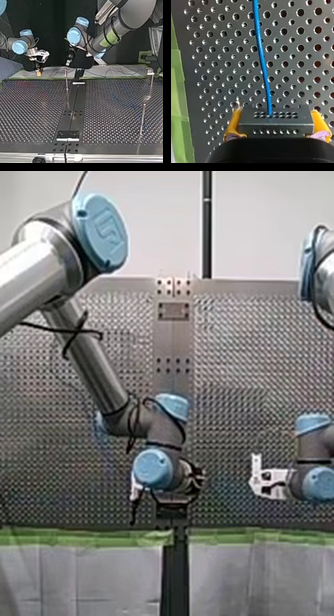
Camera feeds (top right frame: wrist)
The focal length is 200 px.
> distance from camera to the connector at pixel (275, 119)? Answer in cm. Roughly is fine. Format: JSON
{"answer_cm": 11}
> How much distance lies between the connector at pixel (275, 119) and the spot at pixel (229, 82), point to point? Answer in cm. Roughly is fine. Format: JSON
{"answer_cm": 19}
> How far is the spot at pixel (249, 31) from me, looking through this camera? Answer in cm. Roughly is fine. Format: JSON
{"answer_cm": 26}
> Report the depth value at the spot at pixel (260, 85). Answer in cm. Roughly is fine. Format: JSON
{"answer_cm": 28}
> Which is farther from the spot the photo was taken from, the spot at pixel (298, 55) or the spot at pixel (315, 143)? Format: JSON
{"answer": "spot at pixel (298, 55)"}
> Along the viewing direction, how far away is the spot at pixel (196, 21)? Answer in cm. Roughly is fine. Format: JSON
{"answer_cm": 29}
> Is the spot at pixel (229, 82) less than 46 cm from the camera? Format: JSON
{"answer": true}
